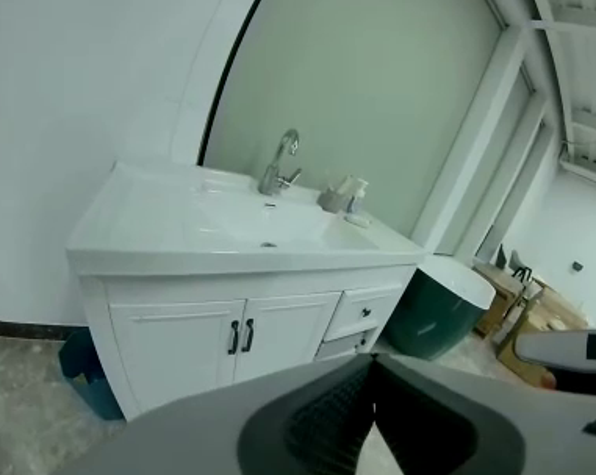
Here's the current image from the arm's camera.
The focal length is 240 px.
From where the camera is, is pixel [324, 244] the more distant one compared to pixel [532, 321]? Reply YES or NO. NO
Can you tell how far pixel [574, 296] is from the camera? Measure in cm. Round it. 215
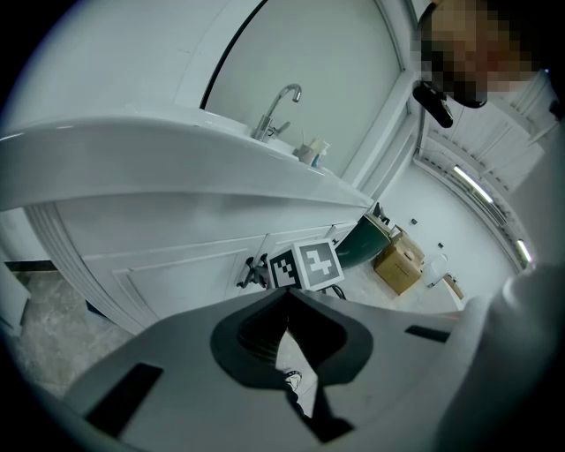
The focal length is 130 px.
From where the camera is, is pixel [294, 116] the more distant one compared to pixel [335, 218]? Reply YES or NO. YES
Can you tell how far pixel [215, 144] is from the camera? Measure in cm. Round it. 8
